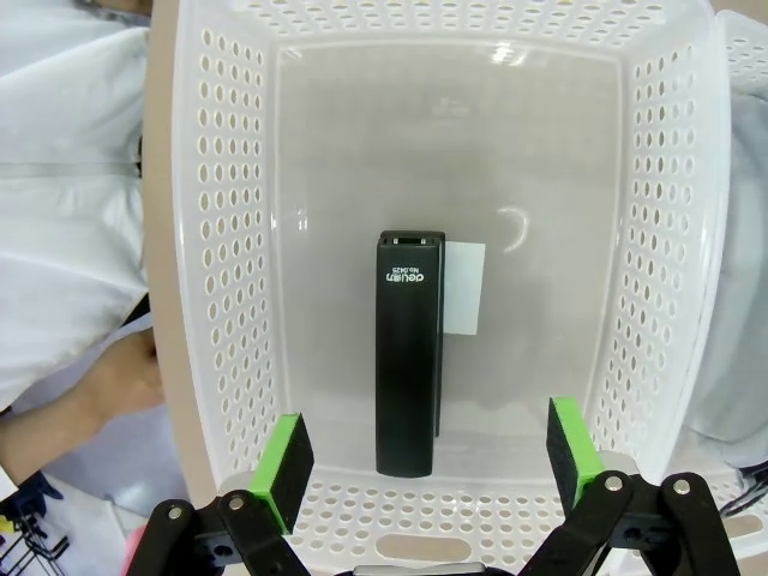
Side to side, the width of the black stapler at [409, 353] is about 3.0 centimeters.
Judging by eye, the black stapler at [409, 353] is 19.2 centimeters from the camera.
Lengthwise, the black stapler at [409, 353] comes in at around 11.9 centimeters.
Judging by eye, the small white label at [462, 288] is 22.7 centimeters from the camera.
